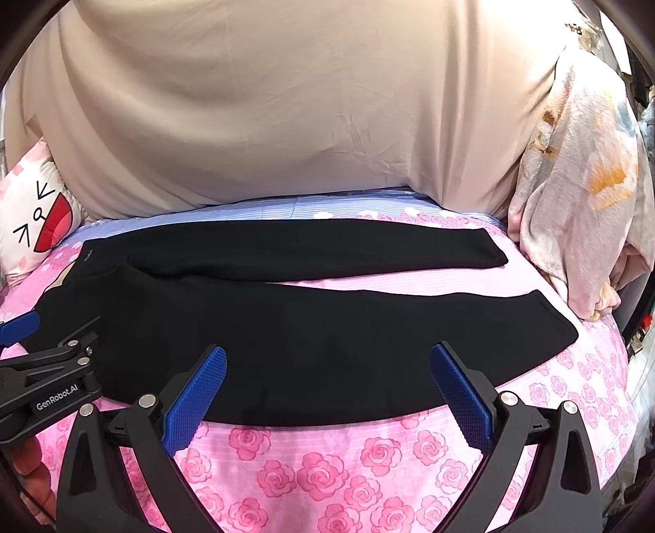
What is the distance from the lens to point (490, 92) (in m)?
0.334

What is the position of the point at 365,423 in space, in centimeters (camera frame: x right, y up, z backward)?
(3.1, -12.6, -18.6)

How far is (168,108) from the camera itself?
0.311m

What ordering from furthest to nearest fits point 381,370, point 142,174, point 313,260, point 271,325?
1. point 142,174
2. point 313,260
3. point 271,325
4. point 381,370

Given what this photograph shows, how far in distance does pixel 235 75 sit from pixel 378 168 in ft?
1.097

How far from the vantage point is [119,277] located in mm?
282

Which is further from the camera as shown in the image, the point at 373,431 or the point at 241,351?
the point at 241,351

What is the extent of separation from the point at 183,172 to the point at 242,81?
0.223 metres

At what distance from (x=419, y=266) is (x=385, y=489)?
301 millimetres

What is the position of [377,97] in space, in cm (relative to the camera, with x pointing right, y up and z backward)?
(8.5, 31.2, -36.1)

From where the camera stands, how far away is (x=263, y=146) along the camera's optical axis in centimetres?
40.0

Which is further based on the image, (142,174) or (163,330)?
(142,174)

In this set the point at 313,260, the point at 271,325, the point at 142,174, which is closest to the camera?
the point at 271,325

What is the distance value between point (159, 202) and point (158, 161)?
13.1 cm

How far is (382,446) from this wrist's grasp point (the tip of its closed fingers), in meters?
0.118

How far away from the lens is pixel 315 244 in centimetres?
39.5

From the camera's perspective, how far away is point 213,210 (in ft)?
1.723

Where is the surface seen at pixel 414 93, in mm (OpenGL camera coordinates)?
(157, 336, -360)

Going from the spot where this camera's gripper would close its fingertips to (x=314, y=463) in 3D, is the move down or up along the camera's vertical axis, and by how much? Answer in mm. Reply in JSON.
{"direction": "down", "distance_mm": 110}

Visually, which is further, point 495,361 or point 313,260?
point 313,260

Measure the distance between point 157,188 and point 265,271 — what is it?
1.296ft

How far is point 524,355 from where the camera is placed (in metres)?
0.225

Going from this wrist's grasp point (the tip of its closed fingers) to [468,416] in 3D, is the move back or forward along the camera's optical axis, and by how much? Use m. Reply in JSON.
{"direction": "back", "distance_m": 0.059}

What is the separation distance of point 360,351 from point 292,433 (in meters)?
0.103

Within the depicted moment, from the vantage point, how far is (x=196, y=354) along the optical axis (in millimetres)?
221

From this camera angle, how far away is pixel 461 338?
9.92 inches

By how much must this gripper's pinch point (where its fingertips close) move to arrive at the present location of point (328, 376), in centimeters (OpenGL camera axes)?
(-0.1, -5.5, -8.8)
